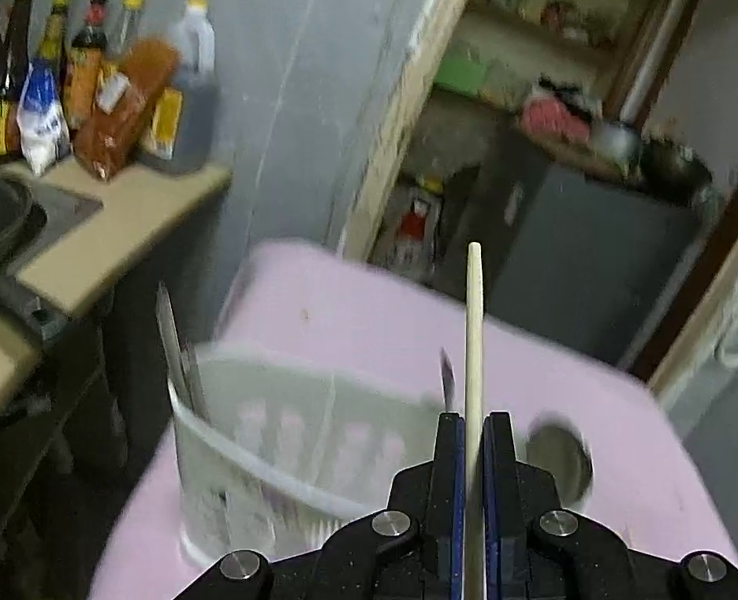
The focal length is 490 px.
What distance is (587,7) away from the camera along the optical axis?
5.269 feet

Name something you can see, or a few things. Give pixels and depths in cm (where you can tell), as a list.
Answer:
- pale wooden chopstick (472, 340)
- white slotted plastic utensil holder (275, 452): 24.0 cm
- pink-covered desk (338, 292): 49.7 cm

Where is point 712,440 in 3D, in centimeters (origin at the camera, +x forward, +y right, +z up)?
(82.9, 73.3, -31.4)

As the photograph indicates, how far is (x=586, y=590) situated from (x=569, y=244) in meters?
1.175

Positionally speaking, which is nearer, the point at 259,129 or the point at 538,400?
the point at 538,400

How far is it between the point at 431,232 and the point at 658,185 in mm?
859

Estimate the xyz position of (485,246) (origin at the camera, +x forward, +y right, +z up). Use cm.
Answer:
(133.8, 32.6, 15.3)

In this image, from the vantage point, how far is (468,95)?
1.787 m

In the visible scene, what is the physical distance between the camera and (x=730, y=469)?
2.447 feet

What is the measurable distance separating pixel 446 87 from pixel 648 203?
97.5 centimetres

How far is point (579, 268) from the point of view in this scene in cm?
115.5

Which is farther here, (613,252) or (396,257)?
(396,257)

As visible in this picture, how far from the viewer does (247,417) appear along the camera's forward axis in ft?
0.754

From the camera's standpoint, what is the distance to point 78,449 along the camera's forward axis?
98.9cm

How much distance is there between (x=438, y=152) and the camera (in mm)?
1933

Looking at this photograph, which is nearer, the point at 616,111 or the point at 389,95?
the point at 389,95

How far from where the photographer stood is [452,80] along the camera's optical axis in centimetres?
169.0

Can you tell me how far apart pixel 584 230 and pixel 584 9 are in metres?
1.213
